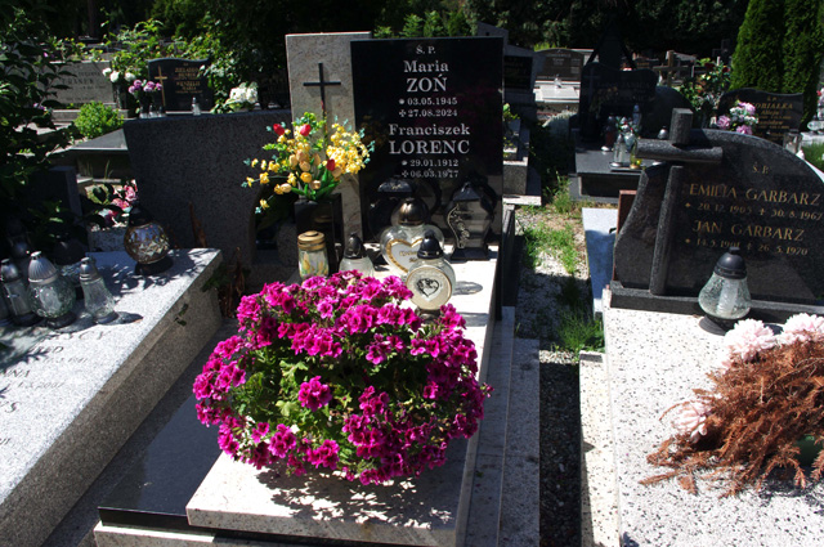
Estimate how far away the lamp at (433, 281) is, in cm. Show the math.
Opposite edges: (430, 230), (426, 322)
True size: about 29.6 cm
Size in the image = sqrt((430 - 426)^2 + (322 - 230)^2) = 92 px
Focal length: about 710 px
Distance = focal length * true size / size in the image = 710 * 29.6 / 92 = 228.4 cm
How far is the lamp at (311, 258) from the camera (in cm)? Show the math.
Opposite edges: (308, 230), (315, 276)
True size: about 18.5 cm
Size in the image = sqrt((315 - 308)^2 + (276 - 230)^2) = 47 px
Distance = focal length * true size / size in the image = 710 * 18.5 / 47 = 279.5 cm
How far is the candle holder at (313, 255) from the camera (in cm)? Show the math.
Opposite edges: (308, 231), (315, 276)
True size: about 18.4 cm
Size in the image = sqrt((315 - 308)^2 + (276 - 231)^2) = 46 px
Distance = focal length * true size / size in the image = 710 * 18.4 / 46 = 284.0 cm
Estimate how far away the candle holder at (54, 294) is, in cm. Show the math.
Opposite edges: (39, 251), (49, 326)
True size: about 21.5 cm
Size in the image = sqrt((49 - 39)^2 + (326 - 251)^2) = 76 px
Distance = focal length * true size / size in the image = 710 * 21.5 / 76 = 200.9 cm
